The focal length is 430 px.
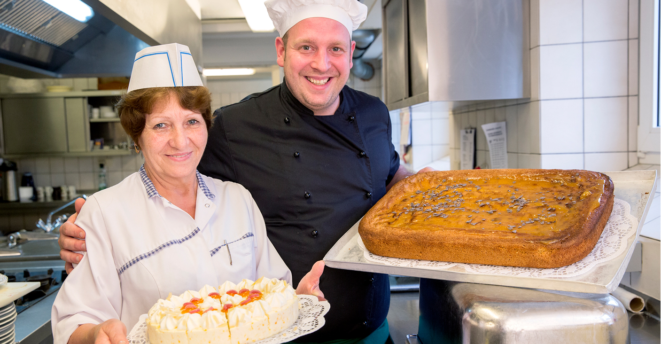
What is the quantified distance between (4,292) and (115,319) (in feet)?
2.20

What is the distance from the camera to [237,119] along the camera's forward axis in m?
1.51

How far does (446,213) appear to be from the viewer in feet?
3.92

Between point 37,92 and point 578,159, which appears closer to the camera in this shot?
point 578,159

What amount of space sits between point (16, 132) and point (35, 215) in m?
0.91

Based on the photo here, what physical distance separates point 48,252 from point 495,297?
2.32 m

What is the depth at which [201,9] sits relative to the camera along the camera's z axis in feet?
15.3

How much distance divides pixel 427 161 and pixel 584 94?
3.47 m

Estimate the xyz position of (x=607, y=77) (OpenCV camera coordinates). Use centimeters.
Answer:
(118, -40, 184)

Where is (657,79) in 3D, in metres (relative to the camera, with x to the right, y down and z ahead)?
(1.29, -0.36, 1.70)

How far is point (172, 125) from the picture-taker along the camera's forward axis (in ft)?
3.66

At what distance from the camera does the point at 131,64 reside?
238 cm

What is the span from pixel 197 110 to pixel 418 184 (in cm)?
73

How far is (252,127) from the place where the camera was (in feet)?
4.93

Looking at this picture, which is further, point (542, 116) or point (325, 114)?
point (542, 116)

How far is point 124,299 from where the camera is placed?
1072mm

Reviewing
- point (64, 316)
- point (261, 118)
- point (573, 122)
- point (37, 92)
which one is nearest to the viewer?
point (64, 316)

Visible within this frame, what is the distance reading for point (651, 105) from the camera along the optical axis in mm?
1715

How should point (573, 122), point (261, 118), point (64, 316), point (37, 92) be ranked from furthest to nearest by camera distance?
1. point (37, 92)
2. point (573, 122)
3. point (261, 118)
4. point (64, 316)

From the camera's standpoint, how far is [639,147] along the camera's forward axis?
5.88ft

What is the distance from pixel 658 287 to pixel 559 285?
974 millimetres

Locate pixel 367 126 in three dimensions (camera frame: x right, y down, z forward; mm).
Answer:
(135, -169, 1599)

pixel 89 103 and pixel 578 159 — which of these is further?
pixel 89 103
